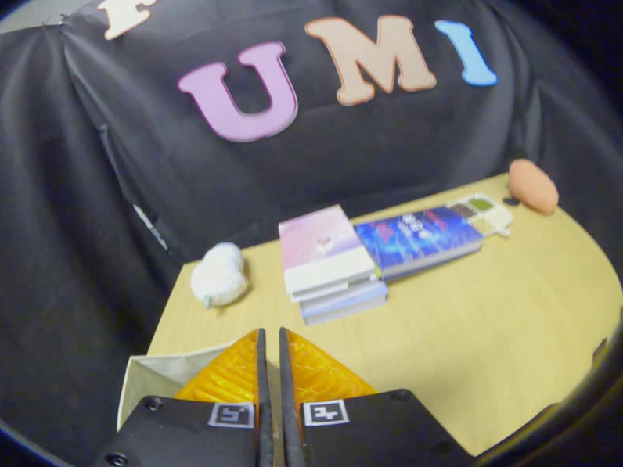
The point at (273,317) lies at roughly 0.510 m from the camera.
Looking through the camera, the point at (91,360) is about 0.372 m away.
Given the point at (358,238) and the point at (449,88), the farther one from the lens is the point at (449,88).
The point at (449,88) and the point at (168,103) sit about 0.883 m from each other.
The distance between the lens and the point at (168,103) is 0.584 m.
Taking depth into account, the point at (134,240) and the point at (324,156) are 0.671 m apart.
